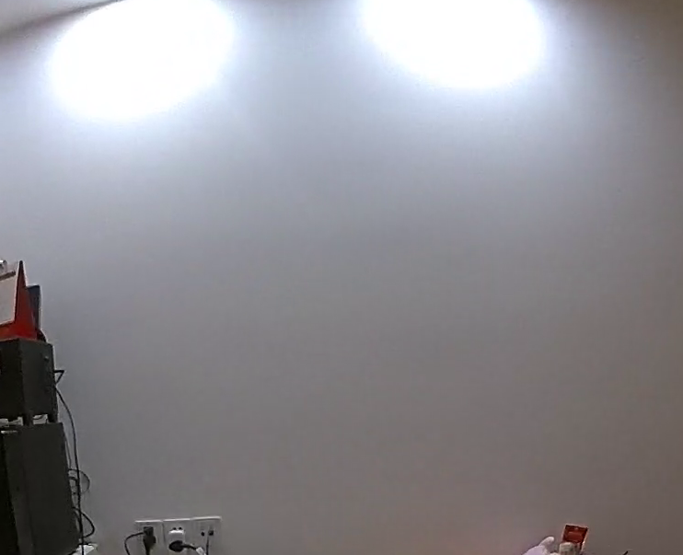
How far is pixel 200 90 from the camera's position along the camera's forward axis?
170.9 centimetres

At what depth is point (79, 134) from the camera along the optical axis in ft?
5.435

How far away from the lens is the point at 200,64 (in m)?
1.733

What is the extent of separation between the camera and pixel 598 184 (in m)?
1.731

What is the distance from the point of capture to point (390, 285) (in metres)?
1.596

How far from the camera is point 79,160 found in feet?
5.362

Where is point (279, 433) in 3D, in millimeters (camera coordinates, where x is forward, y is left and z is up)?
(1481, 165, -417)

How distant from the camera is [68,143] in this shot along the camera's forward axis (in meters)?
1.649

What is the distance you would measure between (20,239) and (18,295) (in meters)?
0.361

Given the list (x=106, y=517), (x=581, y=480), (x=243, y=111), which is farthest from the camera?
(x=243, y=111)

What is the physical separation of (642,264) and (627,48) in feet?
2.913

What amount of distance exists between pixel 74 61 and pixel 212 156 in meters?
0.665

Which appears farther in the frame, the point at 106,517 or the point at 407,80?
the point at 407,80

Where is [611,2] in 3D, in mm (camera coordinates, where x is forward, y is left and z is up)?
(1944, -1116, 1174)

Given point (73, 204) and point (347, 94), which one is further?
point (347, 94)

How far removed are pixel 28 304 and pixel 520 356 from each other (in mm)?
1368

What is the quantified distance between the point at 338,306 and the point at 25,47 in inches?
58.52

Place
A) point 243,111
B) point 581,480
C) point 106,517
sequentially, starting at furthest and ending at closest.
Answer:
point 243,111, point 581,480, point 106,517

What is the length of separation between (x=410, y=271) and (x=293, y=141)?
519 mm

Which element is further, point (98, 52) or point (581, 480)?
point (98, 52)

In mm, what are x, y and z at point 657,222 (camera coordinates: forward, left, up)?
(1722, -1075, 238)

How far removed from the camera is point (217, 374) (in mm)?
1506

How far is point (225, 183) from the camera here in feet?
5.367
